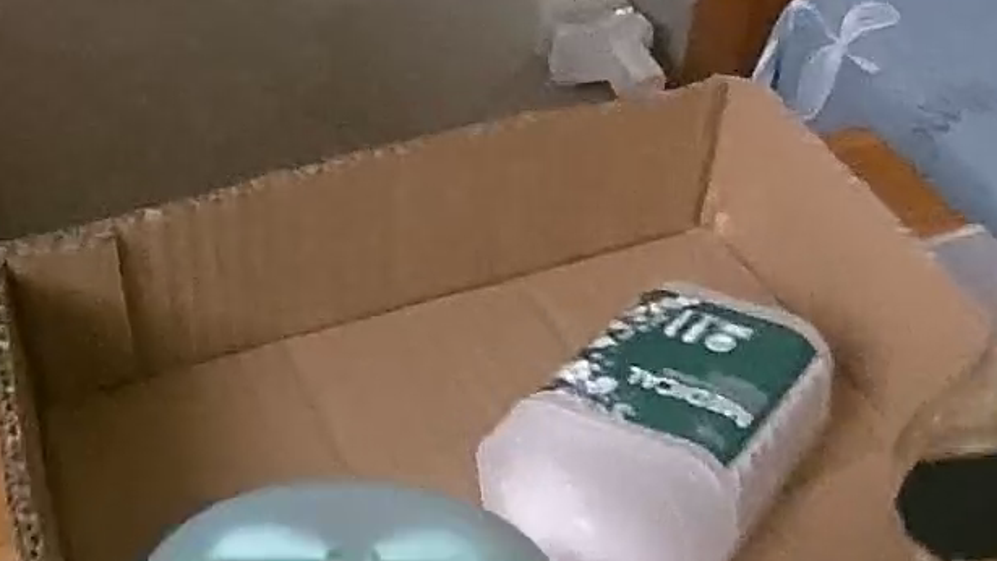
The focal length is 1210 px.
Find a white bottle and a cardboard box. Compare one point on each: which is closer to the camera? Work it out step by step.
White bottle: at (660, 445), depth ≈ 28.4 cm
Cardboard box: at (336, 320), depth ≈ 38.3 cm
Compare the depths: 28.4 < 38.3
Closer: white bottle
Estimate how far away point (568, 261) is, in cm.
40.6
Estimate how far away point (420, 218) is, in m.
0.369
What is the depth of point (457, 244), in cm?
38.1
